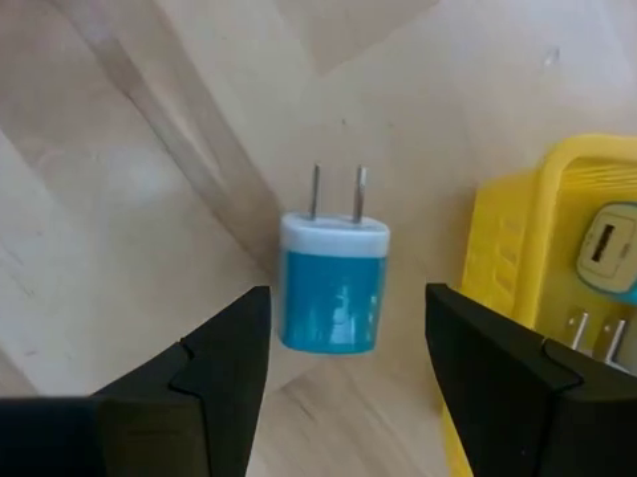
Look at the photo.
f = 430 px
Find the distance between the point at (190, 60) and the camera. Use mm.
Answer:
129mm
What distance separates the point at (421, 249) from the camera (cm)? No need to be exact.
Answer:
15cm
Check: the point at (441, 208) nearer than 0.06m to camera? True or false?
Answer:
False
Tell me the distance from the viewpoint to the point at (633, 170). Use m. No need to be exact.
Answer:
0.10m
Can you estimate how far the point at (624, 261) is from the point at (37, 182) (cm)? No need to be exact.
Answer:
18cm
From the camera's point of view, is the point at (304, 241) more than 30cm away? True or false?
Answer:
False
